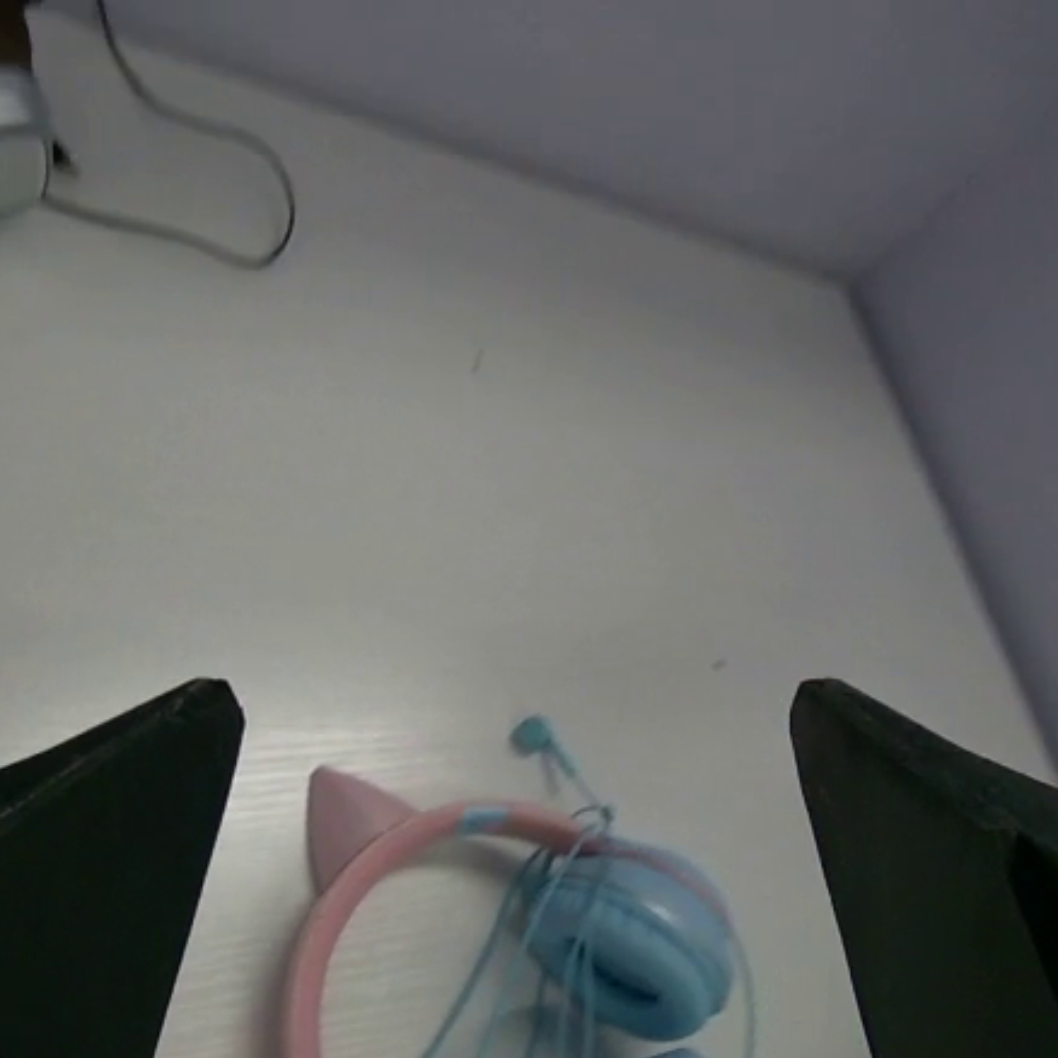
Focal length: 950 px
Quick one: in the image, is the ear cup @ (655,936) right of the cat ear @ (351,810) or left of it?
Answer: right
Does the ear cup measure less than 1.9 inches in width?
Answer: No
